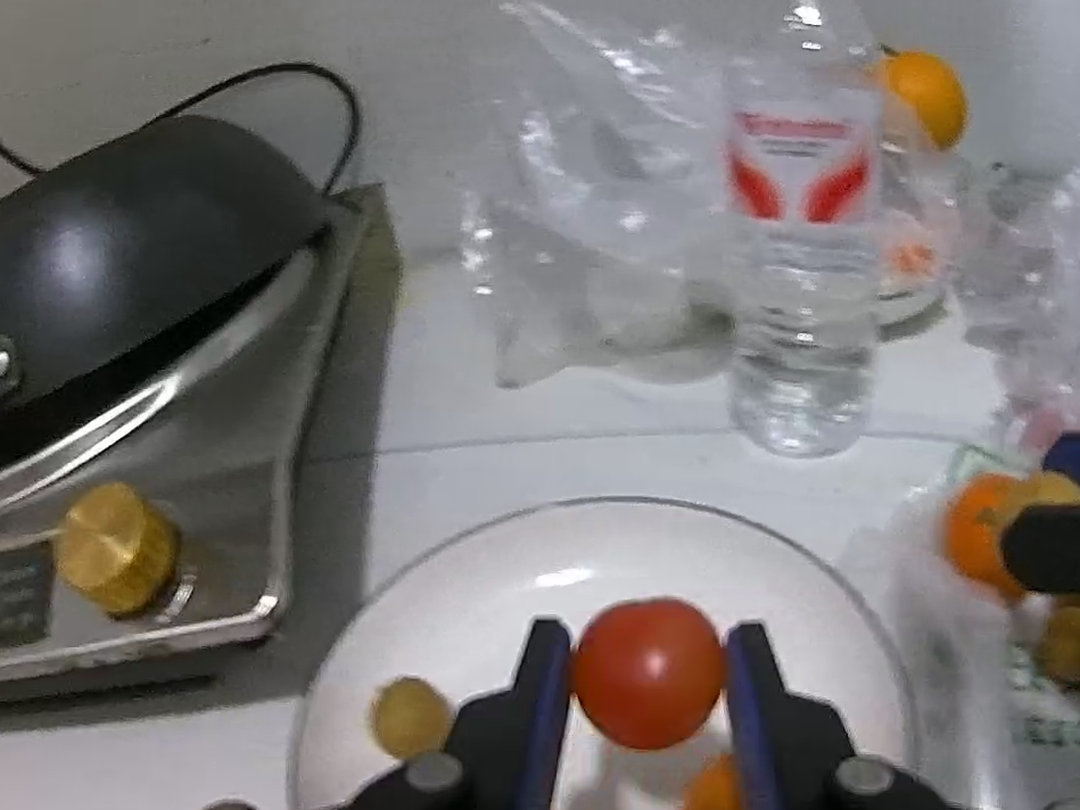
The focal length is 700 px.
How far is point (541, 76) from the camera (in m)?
0.286
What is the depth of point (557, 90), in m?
0.286
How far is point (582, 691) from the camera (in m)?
0.114
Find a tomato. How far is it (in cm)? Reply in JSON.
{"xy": [650, 661], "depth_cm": 11.1}
